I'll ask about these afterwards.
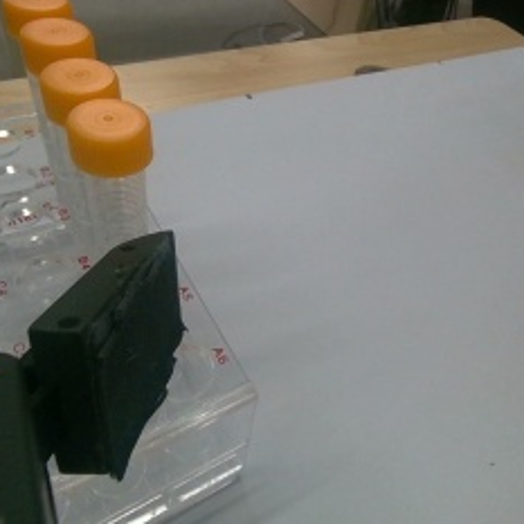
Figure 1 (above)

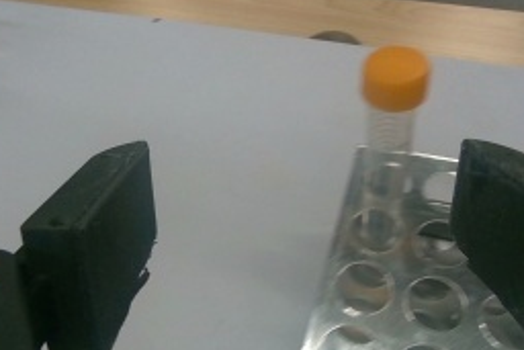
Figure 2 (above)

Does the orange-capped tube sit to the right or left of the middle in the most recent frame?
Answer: right
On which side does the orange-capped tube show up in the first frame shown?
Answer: left
